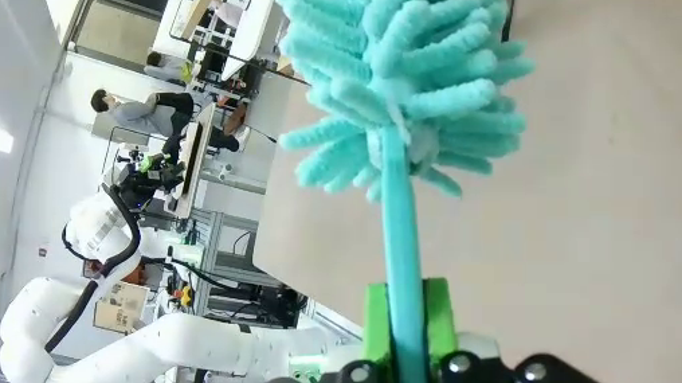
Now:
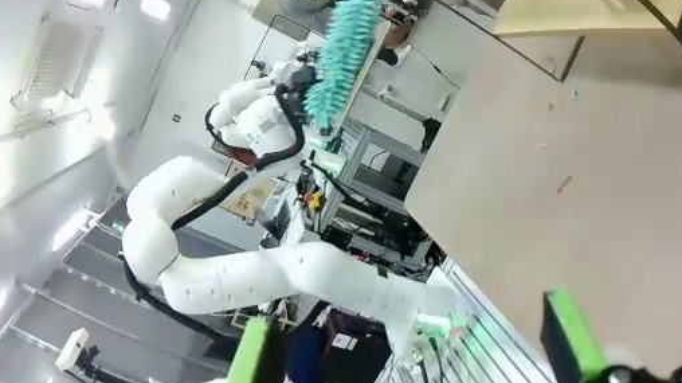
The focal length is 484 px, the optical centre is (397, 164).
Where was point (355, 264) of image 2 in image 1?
[215, 325]
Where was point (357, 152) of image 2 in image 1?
[213, 237]
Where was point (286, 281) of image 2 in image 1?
[155, 359]
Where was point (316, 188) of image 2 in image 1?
[183, 284]
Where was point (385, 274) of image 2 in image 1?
[248, 329]
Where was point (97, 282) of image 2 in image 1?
out of view
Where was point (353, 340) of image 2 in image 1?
out of view
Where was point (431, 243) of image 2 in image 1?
hidden
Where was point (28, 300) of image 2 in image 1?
out of view
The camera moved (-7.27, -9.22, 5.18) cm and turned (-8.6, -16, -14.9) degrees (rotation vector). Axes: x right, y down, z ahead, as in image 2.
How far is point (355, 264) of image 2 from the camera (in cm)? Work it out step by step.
Match in image 1: (215, 325)
Lens distortion: too large to triangulate
Depth ~ 97.0 cm
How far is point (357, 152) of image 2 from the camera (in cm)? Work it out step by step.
Match in image 1: (213, 237)
Lens distortion: too large to triangulate
Depth ~ 238.6 cm
